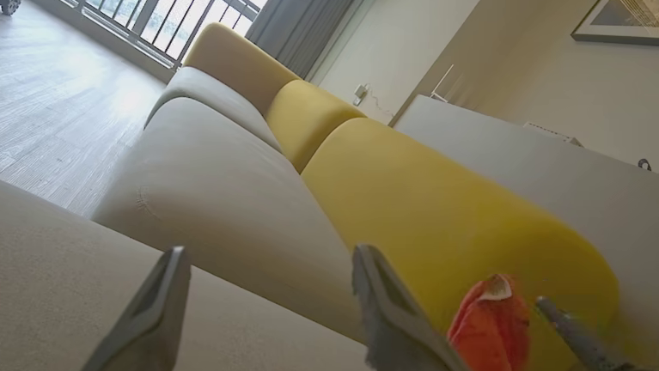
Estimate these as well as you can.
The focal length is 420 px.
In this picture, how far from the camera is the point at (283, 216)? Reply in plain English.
In this image, the depth of the point at (283, 216) is roughly 0.869 meters.
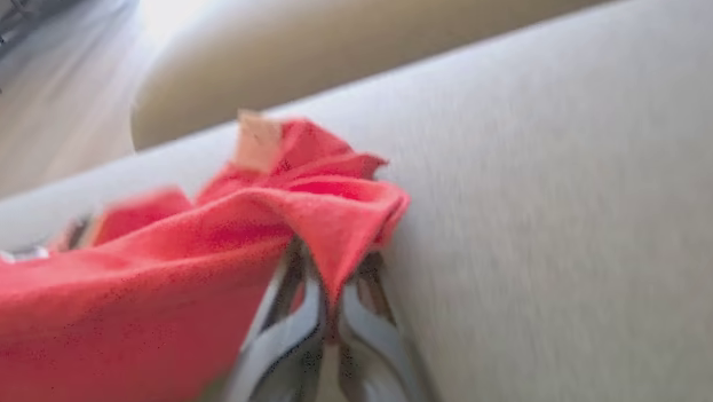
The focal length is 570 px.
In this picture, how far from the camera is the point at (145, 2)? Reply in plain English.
In this image, the depth of the point at (145, 2) is roughly 2.234 meters.
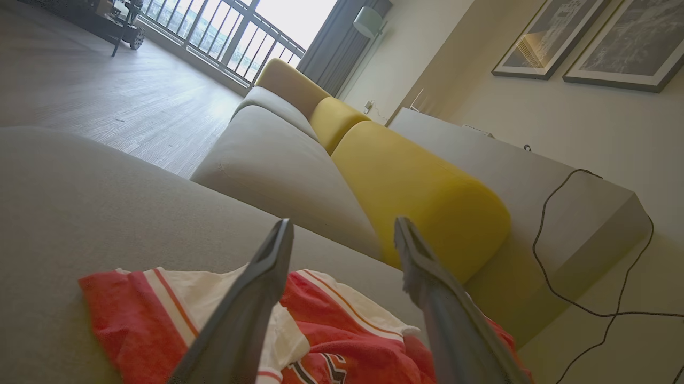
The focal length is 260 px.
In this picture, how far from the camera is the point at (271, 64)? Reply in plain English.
In this image, the depth of the point at (271, 64) is roughly 2.607 meters.
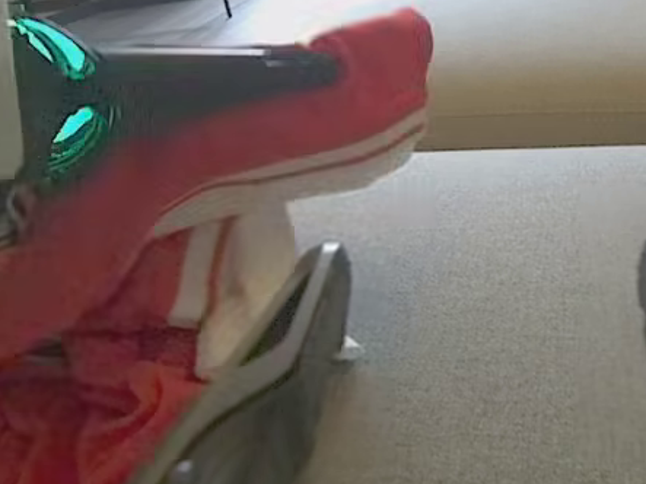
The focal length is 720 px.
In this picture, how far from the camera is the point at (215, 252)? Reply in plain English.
In this image, the depth of the point at (215, 252) is roughly 0.277 meters.
